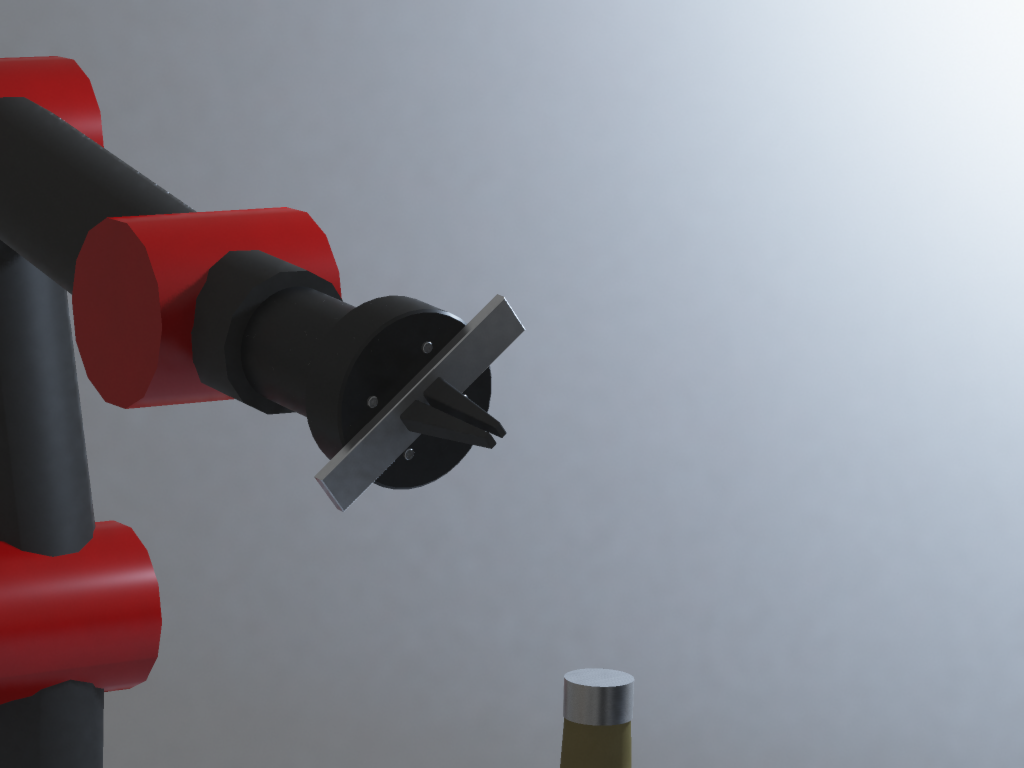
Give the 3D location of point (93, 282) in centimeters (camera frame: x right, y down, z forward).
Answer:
(-19.2, -4.7, 178.8)

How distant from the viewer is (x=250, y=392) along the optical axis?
1.74m

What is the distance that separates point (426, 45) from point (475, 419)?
69.8cm

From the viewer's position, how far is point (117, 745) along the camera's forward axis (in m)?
2.47

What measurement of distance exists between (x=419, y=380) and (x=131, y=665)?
1.273ft

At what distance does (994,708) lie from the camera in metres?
2.19

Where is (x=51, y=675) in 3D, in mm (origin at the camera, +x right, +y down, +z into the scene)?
(-231, 146, 1955)

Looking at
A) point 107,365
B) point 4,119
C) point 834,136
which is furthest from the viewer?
point 834,136

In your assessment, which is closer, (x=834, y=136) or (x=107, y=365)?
(x=107, y=365)

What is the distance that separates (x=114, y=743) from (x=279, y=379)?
0.82m

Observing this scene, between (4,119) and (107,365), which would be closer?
(107,365)

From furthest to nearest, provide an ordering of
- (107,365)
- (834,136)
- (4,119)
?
(834,136)
(4,119)
(107,365)

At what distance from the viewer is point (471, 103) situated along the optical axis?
2.28 meters

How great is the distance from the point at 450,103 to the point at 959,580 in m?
0.41

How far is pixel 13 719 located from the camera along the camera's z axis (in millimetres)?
1964

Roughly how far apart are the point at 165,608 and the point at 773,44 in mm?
552

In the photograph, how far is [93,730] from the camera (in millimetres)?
1983

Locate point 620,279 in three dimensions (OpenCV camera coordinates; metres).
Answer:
(0.063, -0.061, 2.256)

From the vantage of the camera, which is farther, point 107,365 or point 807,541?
point 807,541

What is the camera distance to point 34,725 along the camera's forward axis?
6.444 ft

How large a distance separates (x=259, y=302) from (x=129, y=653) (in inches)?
12.25

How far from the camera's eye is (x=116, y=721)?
2468 mm

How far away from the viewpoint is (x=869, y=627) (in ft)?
7.27
